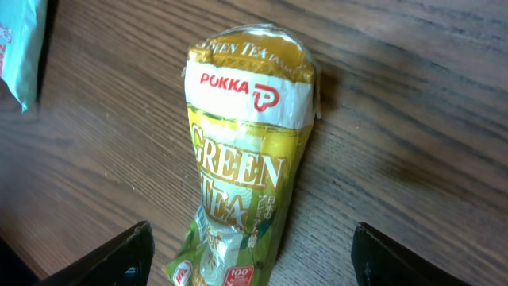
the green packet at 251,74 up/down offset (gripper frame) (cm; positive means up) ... 6
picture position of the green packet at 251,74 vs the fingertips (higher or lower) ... higher
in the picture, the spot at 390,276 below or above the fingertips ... below
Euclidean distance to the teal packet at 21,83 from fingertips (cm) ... 24
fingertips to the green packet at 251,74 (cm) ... 6
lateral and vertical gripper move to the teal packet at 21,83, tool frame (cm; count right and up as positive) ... [-19, 3]
